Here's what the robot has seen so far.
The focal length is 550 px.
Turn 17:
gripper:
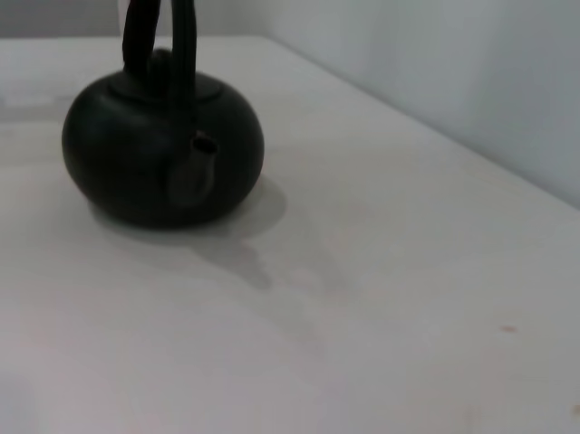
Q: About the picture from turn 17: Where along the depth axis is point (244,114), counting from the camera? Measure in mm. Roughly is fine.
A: Somewhere near 357 millimetres.
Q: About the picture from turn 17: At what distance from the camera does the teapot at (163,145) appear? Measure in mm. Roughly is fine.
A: 315 millimetres.
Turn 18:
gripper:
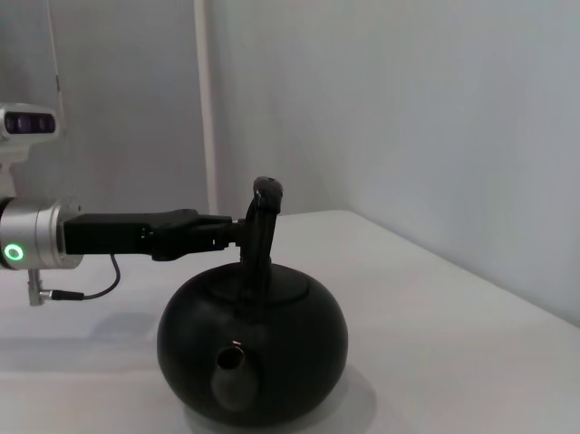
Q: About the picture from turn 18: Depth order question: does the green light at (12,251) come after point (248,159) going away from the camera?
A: no
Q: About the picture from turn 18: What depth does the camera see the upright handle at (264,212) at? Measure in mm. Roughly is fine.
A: Roughly 369 millimetres from the viewpoint.
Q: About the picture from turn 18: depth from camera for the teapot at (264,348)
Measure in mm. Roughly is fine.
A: It's 326 millimetres away.
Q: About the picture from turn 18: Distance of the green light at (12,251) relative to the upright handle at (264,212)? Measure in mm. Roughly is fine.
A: It's about 188 millimetres.
